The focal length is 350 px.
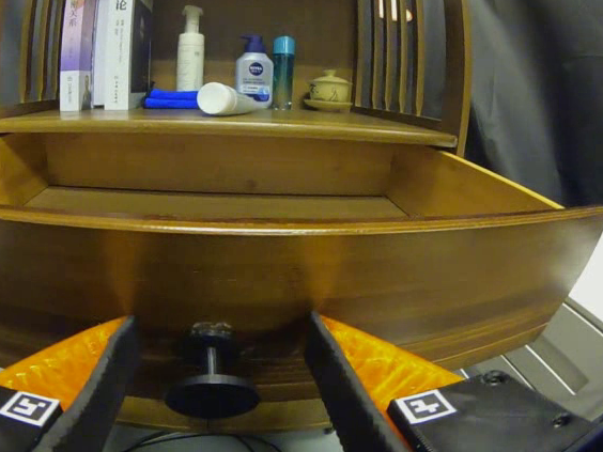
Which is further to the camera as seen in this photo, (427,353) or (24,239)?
(427,353)

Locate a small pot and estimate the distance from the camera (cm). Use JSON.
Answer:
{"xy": [329, 90], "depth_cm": 55.3}

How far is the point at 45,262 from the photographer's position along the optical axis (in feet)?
0.386

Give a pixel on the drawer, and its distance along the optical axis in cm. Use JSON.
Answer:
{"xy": [219, 255], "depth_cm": 13.1}

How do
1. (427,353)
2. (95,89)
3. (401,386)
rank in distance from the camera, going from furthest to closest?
(95,89), (427,353), (401,386)

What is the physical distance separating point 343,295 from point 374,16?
58.5cm

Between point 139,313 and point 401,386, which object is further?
point 139,313

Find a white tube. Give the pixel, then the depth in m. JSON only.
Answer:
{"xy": [223, 100], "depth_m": 0.348}

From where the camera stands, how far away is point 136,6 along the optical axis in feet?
1.147

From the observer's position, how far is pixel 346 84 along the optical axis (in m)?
0.559

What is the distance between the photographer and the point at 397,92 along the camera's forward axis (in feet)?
1.605

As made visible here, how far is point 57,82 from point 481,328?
58.0cm

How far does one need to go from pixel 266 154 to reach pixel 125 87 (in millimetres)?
217

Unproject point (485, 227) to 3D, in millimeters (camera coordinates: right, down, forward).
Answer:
(92, 4, 156)

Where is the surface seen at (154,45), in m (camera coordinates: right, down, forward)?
(-0.257, -0.378, 0.517)

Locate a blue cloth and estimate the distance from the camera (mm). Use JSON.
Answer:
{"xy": [171, 96], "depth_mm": 436}

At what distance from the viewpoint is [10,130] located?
25.2cm

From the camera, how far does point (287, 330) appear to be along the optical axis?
15.6cm

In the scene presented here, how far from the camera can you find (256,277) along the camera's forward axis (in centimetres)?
13.9

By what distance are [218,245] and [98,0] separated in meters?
0.485

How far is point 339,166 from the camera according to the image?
0.462 m
